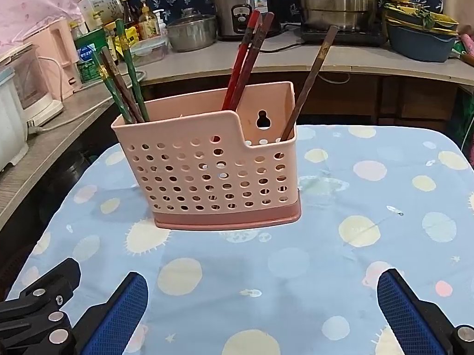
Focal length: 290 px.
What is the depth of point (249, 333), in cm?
23.6
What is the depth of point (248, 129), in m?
0.32
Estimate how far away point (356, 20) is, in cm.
74.3
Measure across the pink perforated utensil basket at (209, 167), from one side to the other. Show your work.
Actual span ~ 15.8 cm
Opposite edges: (200, 92), (217, 229)
Span in the image = sqrt((217 - 200)**2 + (229 - 92)**2) = 138 px
